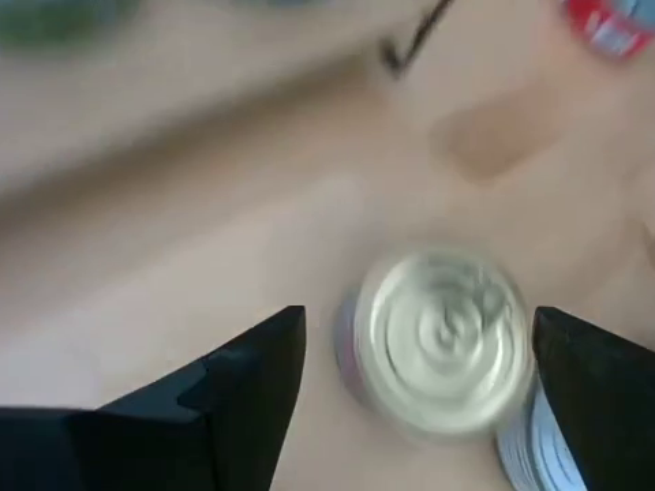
Which one is closer up, the spot at pixel (602, 306) or the spot at pixel (625, 377)? Use a full sentence.
Comparing the spot at pixel (602, 306) with the spot at pixel (625, 377), the nearer to the camera is the spot at pixel (625, 377).
Which one is closer up, the spot at pixel (580, 420) or the spot at pixel (418, 460)? Use a full sentence.
Comparing the spot at pixel (580, 420) with the spot at pixel (418, 460), the nearer to the camera is the spot at pixel (580, 420).
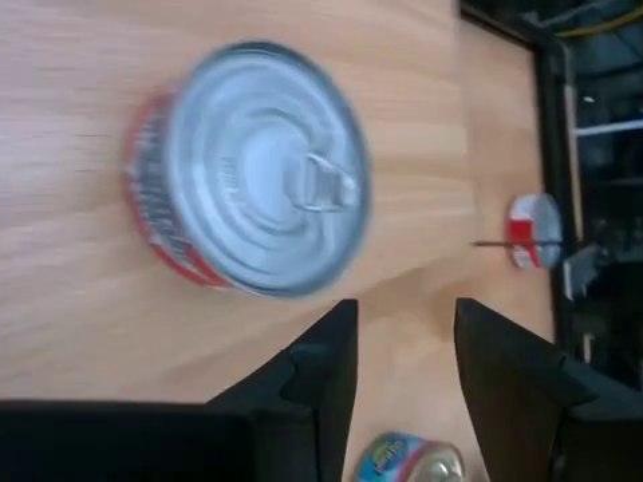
Which one is closer up, the spot at pixel (157, 24) or the spot at pixel (470, 62)? Use a full sentence.
Comparing the spot at pixel (157, 24) with the spot at pixel (470, 62), the nearer to the camera is the spot at pixel (157, 24).
Which one is closer up, the spot at pixel (311, 166) or the spot at pixel (340, 360)? Use a full sentence.
Comparing the spot at pixel (311, 166) with the spot at pixel (340, 360), the nearer to the camera is the spot at pixel (340, 360).
